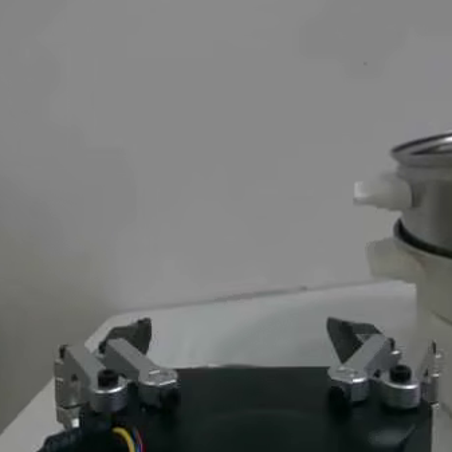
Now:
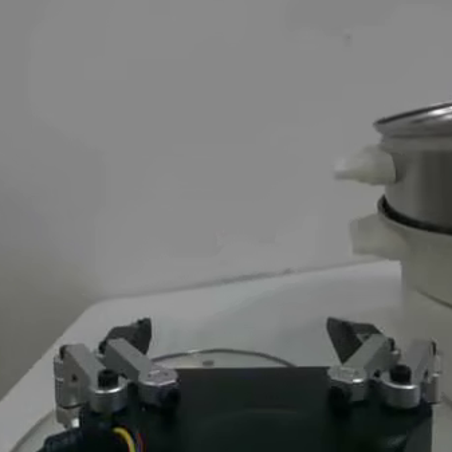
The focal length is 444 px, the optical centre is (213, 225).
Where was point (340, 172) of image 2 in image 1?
[358, 198]
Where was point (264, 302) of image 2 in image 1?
[280, 318]
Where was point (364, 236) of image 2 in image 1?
[380, 259]
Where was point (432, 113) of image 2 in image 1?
[447, 139]
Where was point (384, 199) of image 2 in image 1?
[400, 223]
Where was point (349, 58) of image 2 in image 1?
[367, 82]
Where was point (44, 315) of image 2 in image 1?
[64, 325]
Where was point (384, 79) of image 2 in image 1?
[401, 104]
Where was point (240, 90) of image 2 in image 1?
[260, 112]
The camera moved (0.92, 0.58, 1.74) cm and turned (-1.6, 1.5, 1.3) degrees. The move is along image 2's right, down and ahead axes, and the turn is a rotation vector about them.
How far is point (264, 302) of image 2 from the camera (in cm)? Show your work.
Match in image 1: (280, 318)
Lens distortion: small
With the camera's turn undone = (280, 318) rotated by (1.6, -1.5, -1.3) degrees = (270, 303)
Parallax in x = 270 - 264 = 6 px, too small to triangulate
Depth ~ 59.3 cm
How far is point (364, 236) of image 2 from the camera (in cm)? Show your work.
Match in image 1: (380, 259)
Lens distortion: small
With the camera's turn undone = (380, 259) rotated by (1.6, -1.5, -1.3) degrees = (367, 243)
Parallax in y = 243 - 236 = 7 px, too small to triangulate
Depth ~ 35.6 cm
